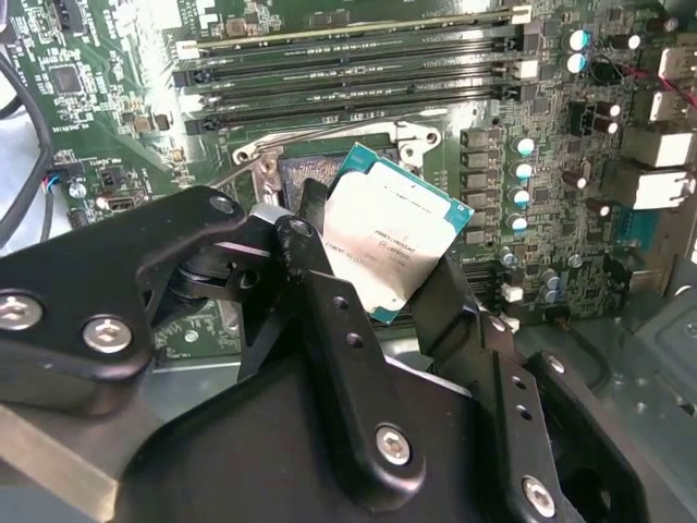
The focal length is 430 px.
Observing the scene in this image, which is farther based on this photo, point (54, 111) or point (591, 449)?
point (54, 111)

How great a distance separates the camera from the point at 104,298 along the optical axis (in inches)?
2.65

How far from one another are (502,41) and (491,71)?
13mm

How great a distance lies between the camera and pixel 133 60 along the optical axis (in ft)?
0.645

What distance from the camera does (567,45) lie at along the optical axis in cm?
19.5

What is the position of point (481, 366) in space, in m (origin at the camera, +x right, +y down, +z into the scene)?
(0.033, 0.026, 0.104)

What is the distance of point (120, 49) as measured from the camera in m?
0.195

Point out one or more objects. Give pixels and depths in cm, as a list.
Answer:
- cpu [394,241]: 14.5 cm

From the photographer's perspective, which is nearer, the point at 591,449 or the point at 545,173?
the point at 591,449

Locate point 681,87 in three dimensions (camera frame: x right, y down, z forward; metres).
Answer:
(0.147, -0.075, 0.188)

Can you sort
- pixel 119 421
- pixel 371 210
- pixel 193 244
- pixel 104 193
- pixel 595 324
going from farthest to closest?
pixel 595 324 → pixel 104 193 → pixel 371 210 → pixel 193 244 → pixel 119 421

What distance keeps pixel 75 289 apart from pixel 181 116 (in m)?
0.164

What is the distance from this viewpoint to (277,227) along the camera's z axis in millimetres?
115

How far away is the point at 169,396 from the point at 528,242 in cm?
22.2

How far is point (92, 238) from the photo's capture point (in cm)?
7.8

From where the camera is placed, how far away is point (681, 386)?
18.5 centimetres

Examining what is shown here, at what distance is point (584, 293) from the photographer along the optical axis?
259 millimetres

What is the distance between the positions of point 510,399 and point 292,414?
0.047 metres
